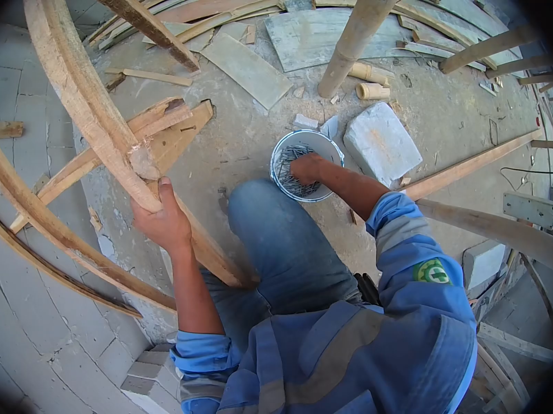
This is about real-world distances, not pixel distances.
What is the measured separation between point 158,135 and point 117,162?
71 millimetres

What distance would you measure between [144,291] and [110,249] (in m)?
0.388

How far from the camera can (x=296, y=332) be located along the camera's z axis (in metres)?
0.339

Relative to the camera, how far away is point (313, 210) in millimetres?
723

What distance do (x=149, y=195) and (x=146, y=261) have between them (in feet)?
2.170

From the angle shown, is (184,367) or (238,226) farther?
(238,226)

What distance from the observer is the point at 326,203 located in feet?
2.377

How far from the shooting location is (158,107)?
0.811 feet

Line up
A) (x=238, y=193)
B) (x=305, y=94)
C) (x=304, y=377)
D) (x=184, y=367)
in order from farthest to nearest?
1. (x=305, y=94)
2. (x=238, y=193)
3. (x=184, y=367)
4. (x=304, y=377)

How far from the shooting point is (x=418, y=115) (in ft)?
2.178

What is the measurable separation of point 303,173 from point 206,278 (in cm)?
41.2

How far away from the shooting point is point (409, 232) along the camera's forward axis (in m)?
0.256

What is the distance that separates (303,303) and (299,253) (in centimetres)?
11.1

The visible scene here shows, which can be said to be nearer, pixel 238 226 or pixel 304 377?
pixel 304 377

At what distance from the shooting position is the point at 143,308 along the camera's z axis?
0.819m

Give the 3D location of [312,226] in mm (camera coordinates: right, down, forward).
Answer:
(86, 45, 496)

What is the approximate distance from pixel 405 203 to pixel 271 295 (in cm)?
35.0

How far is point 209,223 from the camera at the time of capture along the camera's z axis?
2.411 ft

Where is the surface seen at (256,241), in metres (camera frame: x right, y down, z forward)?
(-0.046, 0.079, 0.480)

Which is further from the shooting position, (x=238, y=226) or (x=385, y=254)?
(x=238, y=226)

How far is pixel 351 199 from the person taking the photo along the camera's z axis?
0.408m

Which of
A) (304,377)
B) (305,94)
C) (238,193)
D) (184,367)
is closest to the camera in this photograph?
(304,377)

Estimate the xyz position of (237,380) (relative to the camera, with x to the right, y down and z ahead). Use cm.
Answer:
(-5.3, 25.6, 23.2)
